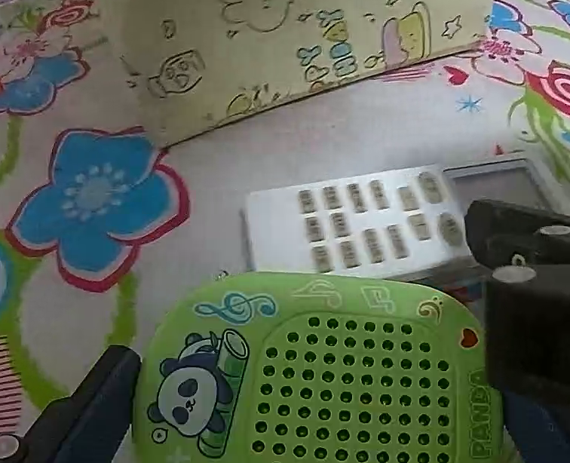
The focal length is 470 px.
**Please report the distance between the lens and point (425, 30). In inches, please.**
The depth is 8.5 in.

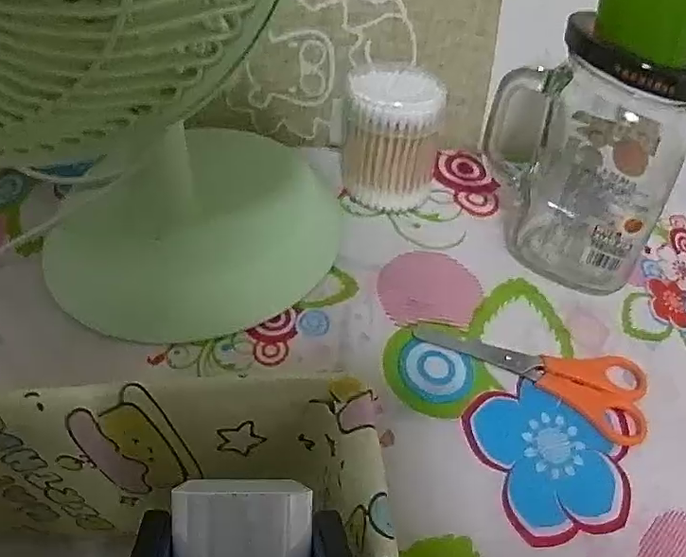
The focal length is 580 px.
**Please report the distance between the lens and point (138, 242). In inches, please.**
The depth is 11.8 in.

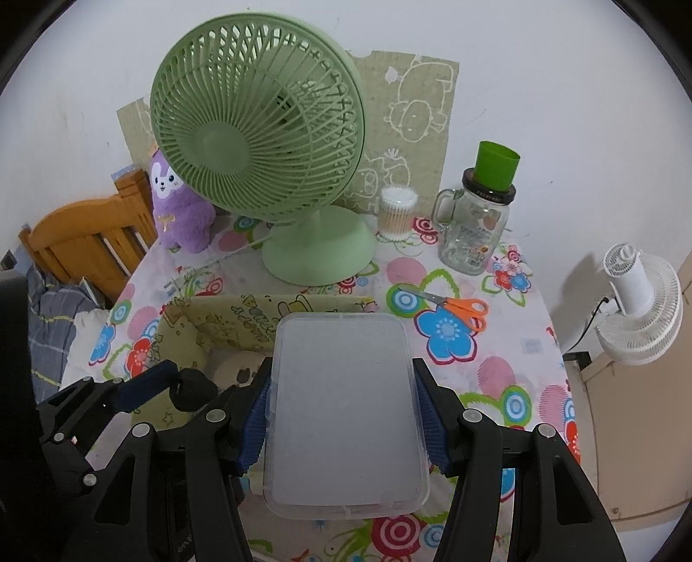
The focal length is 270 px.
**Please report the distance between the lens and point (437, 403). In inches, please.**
The depth is 3.2 in.

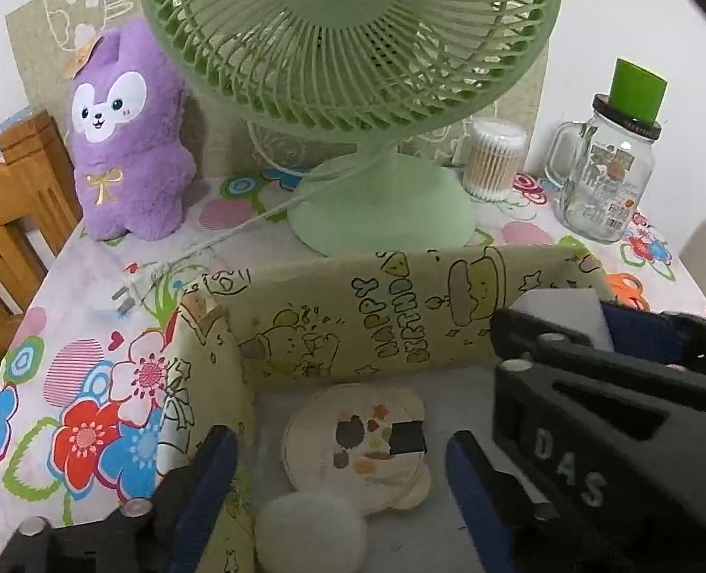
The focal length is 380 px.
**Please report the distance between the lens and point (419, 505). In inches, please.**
The depth is 6.7 in.

